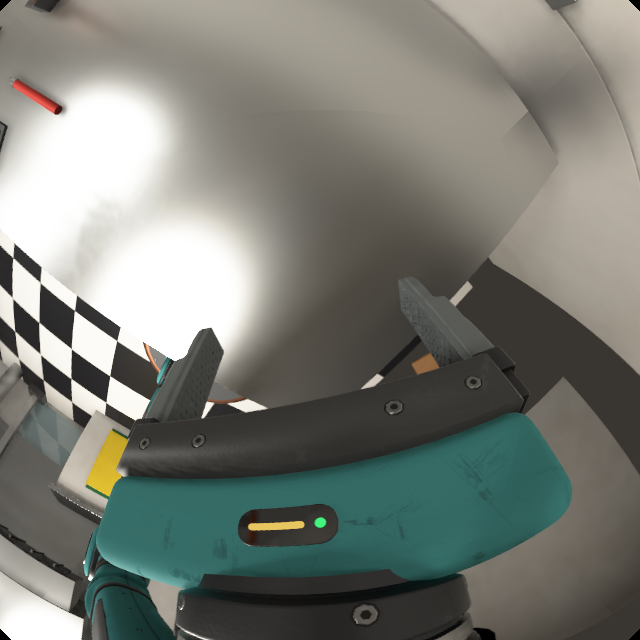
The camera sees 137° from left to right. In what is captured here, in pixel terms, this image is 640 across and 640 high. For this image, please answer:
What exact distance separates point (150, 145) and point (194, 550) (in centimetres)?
37.5

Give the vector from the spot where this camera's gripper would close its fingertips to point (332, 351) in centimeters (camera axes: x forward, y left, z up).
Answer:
(24.8, -2.7, -4.9)

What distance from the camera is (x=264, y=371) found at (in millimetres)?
412

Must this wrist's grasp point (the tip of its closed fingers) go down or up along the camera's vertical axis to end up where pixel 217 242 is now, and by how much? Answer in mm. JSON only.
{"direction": "up", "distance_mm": 95}

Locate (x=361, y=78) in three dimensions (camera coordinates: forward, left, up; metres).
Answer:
(0.217, -0.048, 0.278)

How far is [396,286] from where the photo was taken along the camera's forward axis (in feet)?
1.161

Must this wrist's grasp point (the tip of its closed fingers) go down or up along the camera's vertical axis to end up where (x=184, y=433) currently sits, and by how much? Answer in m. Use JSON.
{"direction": "down", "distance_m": 0.033}

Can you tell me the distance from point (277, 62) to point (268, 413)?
0.346 m

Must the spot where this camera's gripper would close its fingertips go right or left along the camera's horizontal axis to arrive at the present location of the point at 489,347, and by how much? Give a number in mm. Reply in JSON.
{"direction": "right", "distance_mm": 68}

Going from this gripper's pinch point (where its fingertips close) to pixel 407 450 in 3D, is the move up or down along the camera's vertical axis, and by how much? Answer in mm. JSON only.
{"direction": "down", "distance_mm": 28}

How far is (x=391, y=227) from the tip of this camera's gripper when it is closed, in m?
0.220

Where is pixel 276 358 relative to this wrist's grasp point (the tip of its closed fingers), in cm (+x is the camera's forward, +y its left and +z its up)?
(24.8, 5.8, -6.0)

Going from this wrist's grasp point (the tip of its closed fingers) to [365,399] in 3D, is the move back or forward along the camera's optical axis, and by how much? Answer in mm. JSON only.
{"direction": "back", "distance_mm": 91}

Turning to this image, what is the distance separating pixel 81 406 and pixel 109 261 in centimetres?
257.8

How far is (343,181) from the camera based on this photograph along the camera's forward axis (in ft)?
0.926

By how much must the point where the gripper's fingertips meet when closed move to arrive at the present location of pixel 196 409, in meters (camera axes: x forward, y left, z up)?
(-0.041, 0.050, -0.043)

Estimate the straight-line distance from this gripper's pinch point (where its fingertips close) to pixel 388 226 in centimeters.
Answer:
21.8

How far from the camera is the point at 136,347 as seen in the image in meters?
1.443

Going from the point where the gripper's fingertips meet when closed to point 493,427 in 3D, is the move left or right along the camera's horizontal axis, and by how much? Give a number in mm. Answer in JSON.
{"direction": "right", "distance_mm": 44}

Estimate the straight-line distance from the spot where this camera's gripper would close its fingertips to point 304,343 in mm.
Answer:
240
